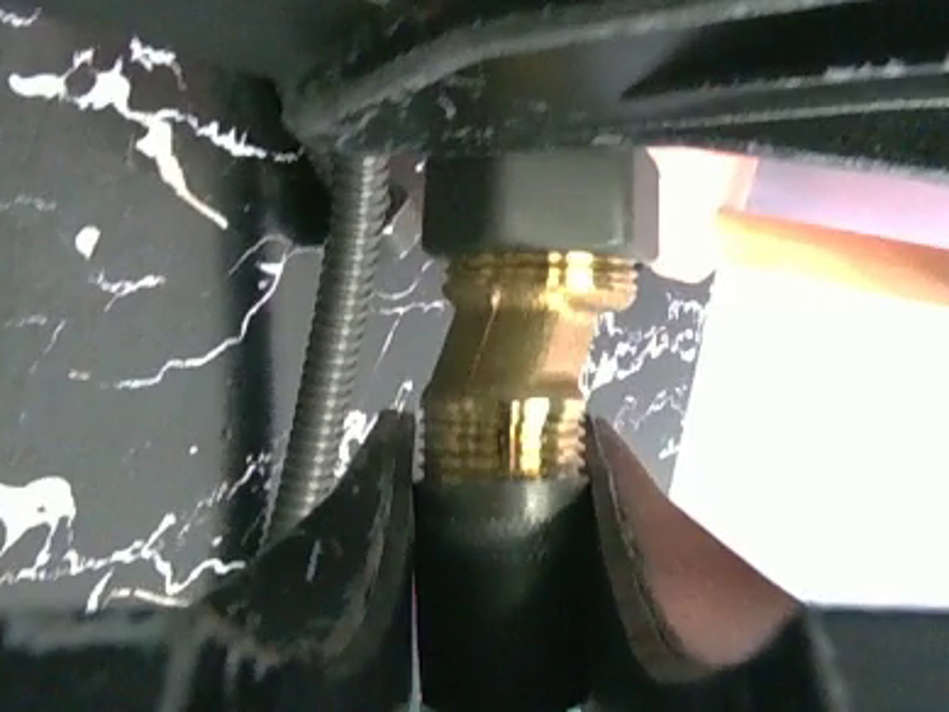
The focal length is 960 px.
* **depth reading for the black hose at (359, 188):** 23.4 centimeters
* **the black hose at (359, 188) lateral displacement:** Left 3.7 centimeters
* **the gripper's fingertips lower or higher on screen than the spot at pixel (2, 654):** Higher
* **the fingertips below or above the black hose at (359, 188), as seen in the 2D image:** Below
